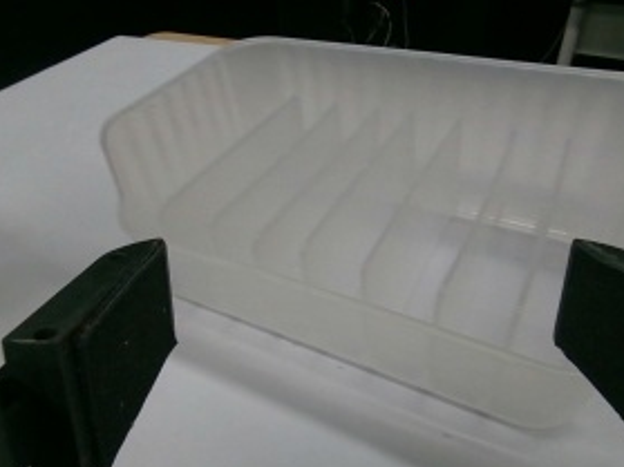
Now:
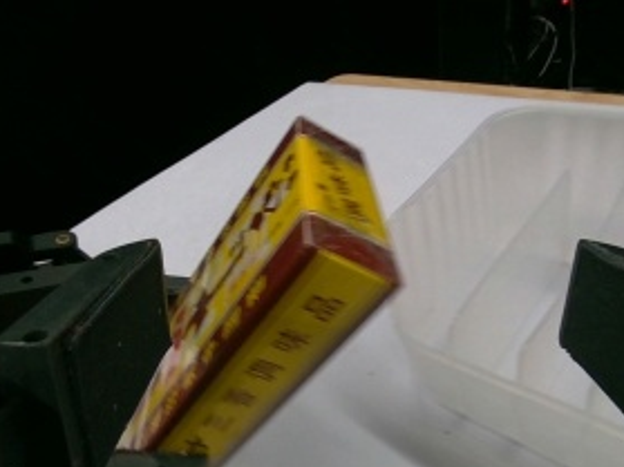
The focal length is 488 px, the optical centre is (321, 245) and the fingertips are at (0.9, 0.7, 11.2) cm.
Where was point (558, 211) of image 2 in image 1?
[283, 131]
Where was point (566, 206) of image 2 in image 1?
[294, 128]
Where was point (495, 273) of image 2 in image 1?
[207, 172]
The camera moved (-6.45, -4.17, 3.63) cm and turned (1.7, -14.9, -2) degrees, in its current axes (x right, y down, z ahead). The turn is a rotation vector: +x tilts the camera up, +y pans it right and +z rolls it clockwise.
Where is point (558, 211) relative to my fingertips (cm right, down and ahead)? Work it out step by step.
Match in image 1: (283, 131)
Lens distortion: small
Without the rotation = (283, 131) rotated by (-1.7, 14.9, 2) degrees = (415, 146)
Shift in x = 415 - 558 = -143 px
Pixels from centre = 415 - 321 = 94 px
Depth = (focal length · move right - pixels from centre · move ahead) / shift = (488 · (-6.45) - 94 · 3.63) / (-143) = (-3147.6 - 341.22) / (-143) = -3488.82 / (-143) = 24.4 cm
Right of the camera = (x - centre x) · depth / focal length = (558 - 321) · 24.4 / 488 = 11.8 cm
Down from the camera = (y - centre y) · depth / focal length = (211 - 245) · 24.4 / 488 = -1.7 cm
Offset = (right, down, depth) - fingertips = (11.8, -1.7, 24.4) - (0.9, 0.7, 11.2) = (10.9, -2.4, 13.2) cm
Between the fingers? no
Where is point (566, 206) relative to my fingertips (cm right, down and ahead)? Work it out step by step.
Match in image 1: (294, 128)
Lens distortion: small
Without the rotation = (294, 128) rotated by (-1.7, 14.9, 2) degrees = (426, 142)
Shift in x = 426 - 566 = -140 px
Pixels from centre = 426 - 321 = 105 px
Depth = (focal length · move right - pixels from centre · move ahead) / shift = (488 · (-6.45) - 105 · 3.63) / (-140) = (-3147.6 - 381.15) / (-140) = -3528.75 / (-140) = 25.2 cm
Right of the camera = (x - centre x) · depth / focal length = (566 - 321) · 25.2 / 488 = 12.7 cm
Down from the camera = (y - centre y) · depth / focal length = (206 - 245) · 25.2 / 488 = -2.0 cm
Offset = (right, down, depth) - fingertips = (12.7, -2.0, 25.2) - (0.9, 0.7, 11.2) = (11.8, -2.7, 14.0) cm
Between the fingers? no
